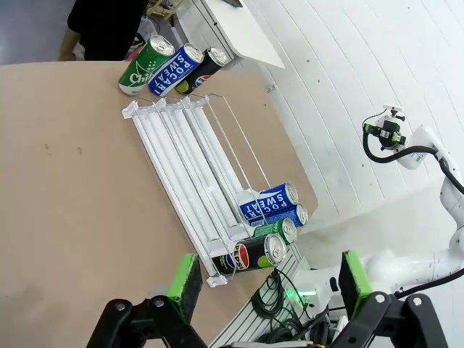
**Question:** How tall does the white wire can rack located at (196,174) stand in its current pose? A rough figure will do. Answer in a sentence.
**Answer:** The white wire can rack located at (196,174) rises 4 centimetres from the table.

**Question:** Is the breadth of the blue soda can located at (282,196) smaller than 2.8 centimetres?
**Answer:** No

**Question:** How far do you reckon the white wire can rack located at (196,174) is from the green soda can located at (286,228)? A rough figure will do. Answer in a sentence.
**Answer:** A straight line from the white wire can rack located at (196,174) to the green soda can located at (286,228) would be 21 centimetres long.

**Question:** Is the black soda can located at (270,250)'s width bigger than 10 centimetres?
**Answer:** No

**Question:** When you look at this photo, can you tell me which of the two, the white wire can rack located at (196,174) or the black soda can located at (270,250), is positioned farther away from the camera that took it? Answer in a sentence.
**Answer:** Between the white wire can rack located at (196,174) and the black soda can located at (270,250), the more distant from the lens is the white wire can rack.

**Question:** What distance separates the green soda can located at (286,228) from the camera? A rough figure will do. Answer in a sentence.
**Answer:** In this image, the depth of the green soda can located at (286,228) is roughly 48 centimetres.

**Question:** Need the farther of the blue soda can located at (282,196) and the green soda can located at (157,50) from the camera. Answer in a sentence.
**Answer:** Between the blue soda can located at (282,196) and the green soda can located at (157,50), the object deeper in the scene is the blue soda can.

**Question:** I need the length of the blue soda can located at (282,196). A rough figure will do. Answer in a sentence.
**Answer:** The span of the blue soda can located at (282,196) along its longest direction is 13 centimetres.

